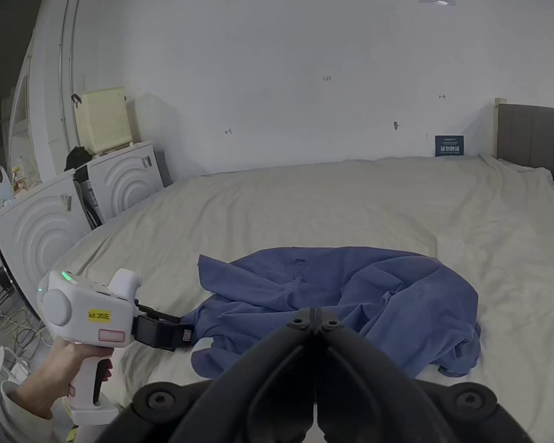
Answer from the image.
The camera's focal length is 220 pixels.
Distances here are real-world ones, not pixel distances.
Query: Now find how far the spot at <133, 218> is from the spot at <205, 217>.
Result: 45.9 centimeters
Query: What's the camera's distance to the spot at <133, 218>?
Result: 90.6 centimeters
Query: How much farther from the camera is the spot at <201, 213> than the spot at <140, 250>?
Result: 15.2 centimeters
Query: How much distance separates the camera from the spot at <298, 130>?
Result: 117.3 centimeters
